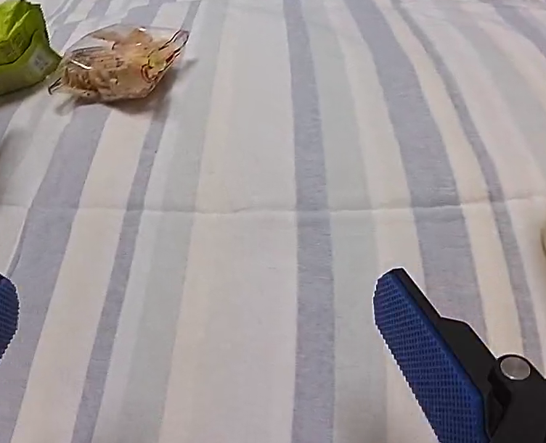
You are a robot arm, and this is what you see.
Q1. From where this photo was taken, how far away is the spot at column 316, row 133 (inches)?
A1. Roughly 10.9 inches

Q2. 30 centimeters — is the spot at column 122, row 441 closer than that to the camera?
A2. Yes

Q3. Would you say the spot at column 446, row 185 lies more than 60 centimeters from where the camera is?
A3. No

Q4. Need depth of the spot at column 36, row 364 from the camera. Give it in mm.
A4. Roughly 196 millimeters

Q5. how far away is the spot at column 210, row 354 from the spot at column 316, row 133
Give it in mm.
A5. Roughly 150 millimeters

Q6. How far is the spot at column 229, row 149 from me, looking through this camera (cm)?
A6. Roughly 27.4 centimeters

